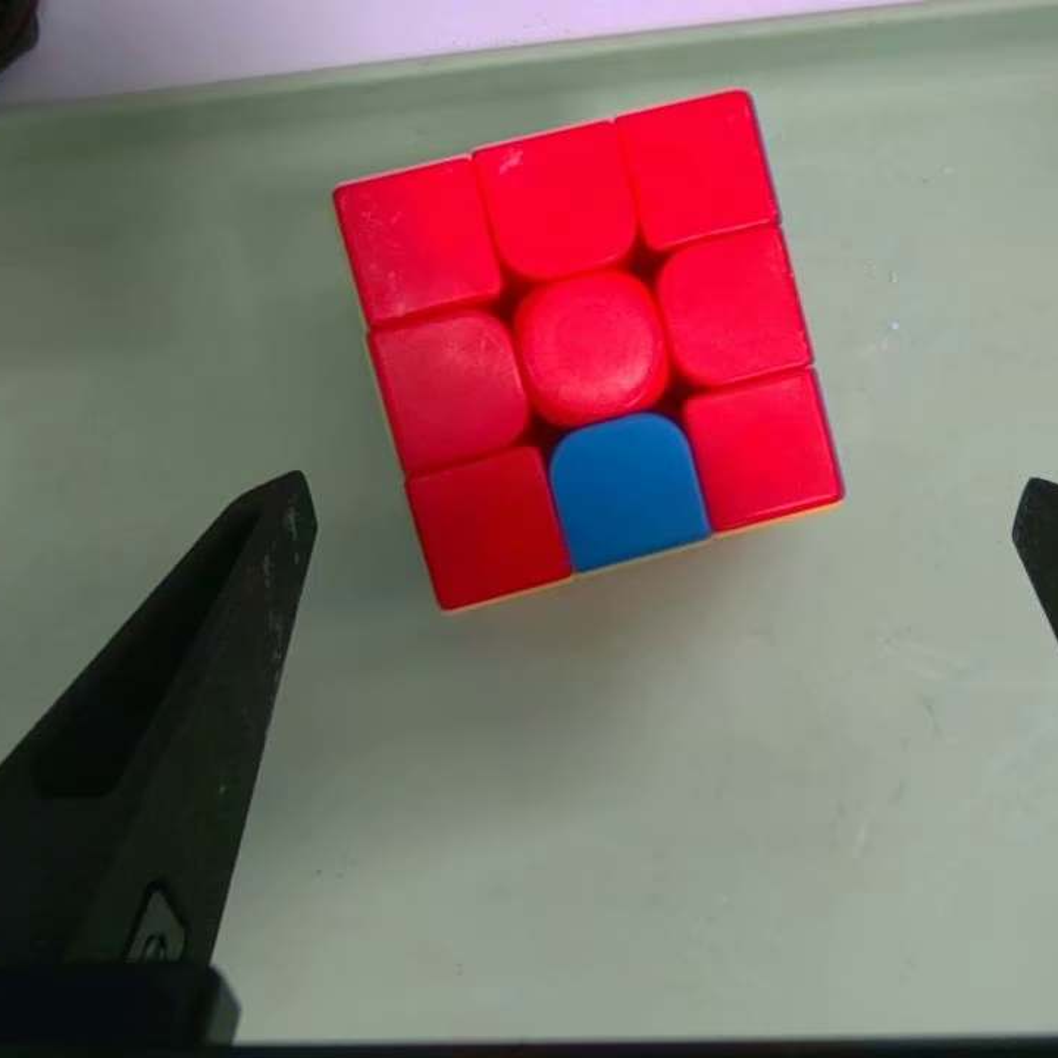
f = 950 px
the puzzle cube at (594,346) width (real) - 55 millimetres
